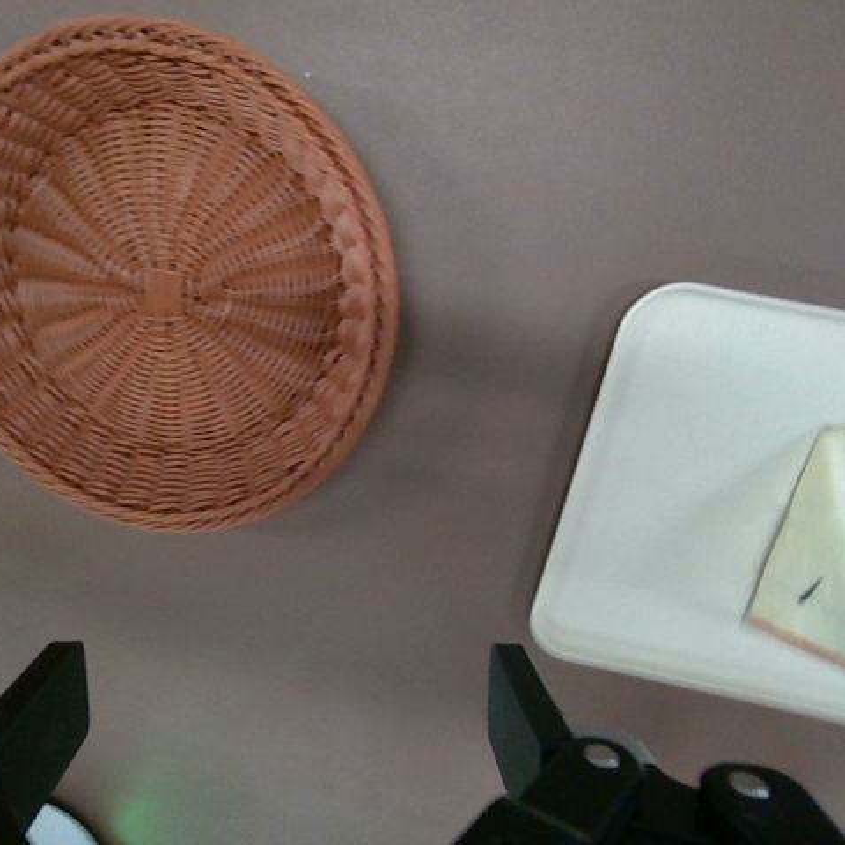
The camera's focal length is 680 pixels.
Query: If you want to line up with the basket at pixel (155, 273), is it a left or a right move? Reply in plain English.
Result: In the photo, the basket at pixel (155, 273) is found to the left of the gripper.
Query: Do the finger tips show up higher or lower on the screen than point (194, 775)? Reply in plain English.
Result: The finger tips are higher in the photo.
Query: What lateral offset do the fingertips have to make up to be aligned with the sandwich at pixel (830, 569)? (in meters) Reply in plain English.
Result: The lateral move that lines the hand up with the sandwich at pixel (830, 569) is 0.323 metres to the right.
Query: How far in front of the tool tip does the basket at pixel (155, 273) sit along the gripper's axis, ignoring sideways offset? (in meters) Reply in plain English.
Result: Moving straight along its axis, the tool tip reaches the level of the basket at pixel (155, 273) after 0.290 metres.
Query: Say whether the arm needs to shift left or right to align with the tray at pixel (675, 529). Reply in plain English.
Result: With the gripper as reference, the tray at pixel (675, 529) sits to the right.
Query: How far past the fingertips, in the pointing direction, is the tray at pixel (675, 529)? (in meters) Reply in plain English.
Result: Moving straight along its axis, the tool tip reaches the level of the tray at pixel (675, 529) after 0.275 metres.
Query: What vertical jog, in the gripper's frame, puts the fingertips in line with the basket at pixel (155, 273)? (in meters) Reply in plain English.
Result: In the end effector frame, the vertical misalignment between the approach axis and the basket at pixel (155, 273) is 0.106 metres up.
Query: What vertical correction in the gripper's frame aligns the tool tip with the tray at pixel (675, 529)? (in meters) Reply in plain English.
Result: The TCP, moving up or down in the tool frame to center on the tray at pixel (675, 529), needs to go 0.058 metres down.
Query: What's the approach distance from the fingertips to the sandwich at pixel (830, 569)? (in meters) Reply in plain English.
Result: For the fingertips to be even with the sandwich at pixel (830, 569), the arm must advance 0.257 metres.
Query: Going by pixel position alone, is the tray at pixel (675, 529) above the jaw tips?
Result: Yes.
